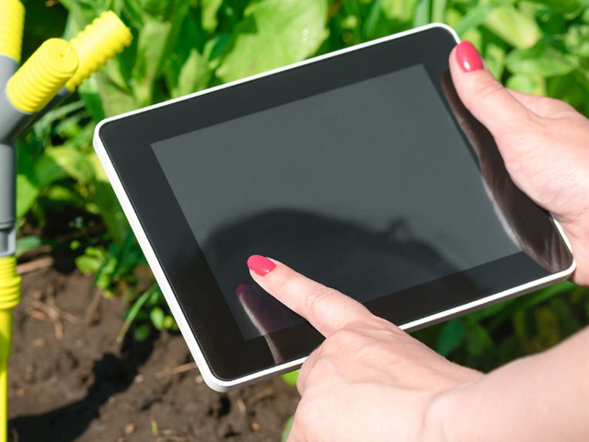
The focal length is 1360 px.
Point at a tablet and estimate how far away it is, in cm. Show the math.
Location: (324, 202)
Edges: (124, 209), (547, 213)
Size in pixels = √((547 − 124)² + (213 − 209)²) = 423 px
True size ≈ 20.2 cm
Depth = focal length × true size / size in pixels = 1360 × 20.2 / 423 = 64.9 cm
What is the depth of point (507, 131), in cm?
67.8
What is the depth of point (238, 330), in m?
0.611
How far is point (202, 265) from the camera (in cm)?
61.9
